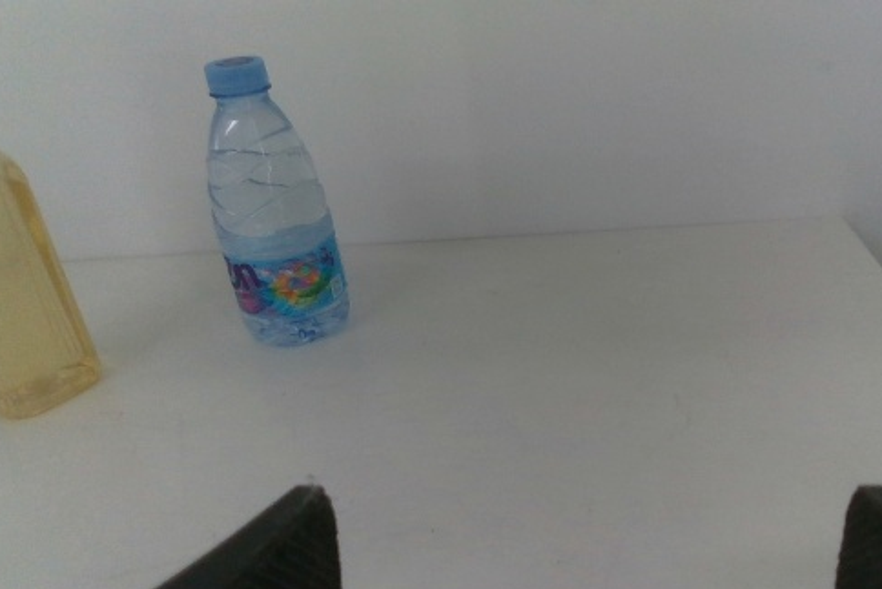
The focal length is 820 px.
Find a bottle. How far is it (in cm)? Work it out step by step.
Position in the image: (272, 212)
Endpoints: (226, 59), (307, 342)
Apparent size = sqrt((307 - 226)**2 + (342 - 59)**2) = 294 px
True size ~ 16.9 cm
Depth = focal length * true size / apparent size = 820 * 16.9 / 294 = 47.1 cm
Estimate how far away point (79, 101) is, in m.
0.59
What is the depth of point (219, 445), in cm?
43.1
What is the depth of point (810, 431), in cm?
41.1
